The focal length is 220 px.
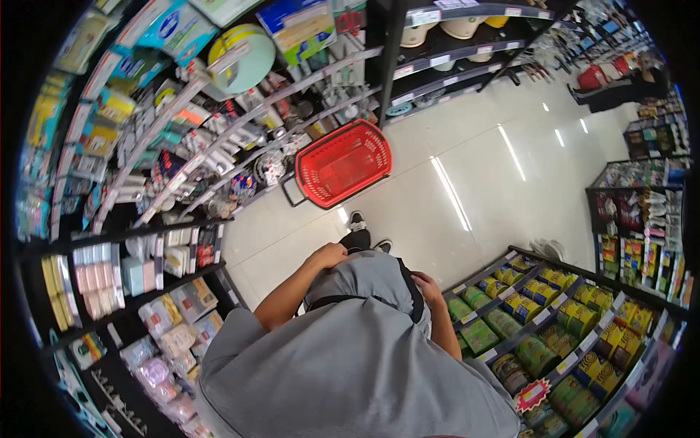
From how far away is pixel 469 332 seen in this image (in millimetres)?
889

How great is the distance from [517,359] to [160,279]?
1.624 m

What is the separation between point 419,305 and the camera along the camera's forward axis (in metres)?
0.485

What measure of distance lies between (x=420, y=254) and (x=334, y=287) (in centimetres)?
117.3

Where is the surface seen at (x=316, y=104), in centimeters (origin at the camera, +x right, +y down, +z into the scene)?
(-24.3, -67.3, 116.7)

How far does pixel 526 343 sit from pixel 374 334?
841 mm

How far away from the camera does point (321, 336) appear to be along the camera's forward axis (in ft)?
0.807

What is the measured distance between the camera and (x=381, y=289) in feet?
1.557

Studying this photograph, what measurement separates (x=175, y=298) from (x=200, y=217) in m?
0.494

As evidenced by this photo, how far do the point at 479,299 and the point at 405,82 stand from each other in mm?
1279

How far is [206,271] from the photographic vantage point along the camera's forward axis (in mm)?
1256

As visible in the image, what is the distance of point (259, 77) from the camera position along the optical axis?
491 mm

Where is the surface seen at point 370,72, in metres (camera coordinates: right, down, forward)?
(0.048, -0.556, 0.717)

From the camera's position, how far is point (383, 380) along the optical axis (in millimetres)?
186

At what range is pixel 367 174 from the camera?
4.510ft

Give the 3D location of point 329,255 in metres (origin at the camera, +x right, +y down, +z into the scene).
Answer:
(-0.071, 0.088, 0.546)

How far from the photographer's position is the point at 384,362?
0.217 meters
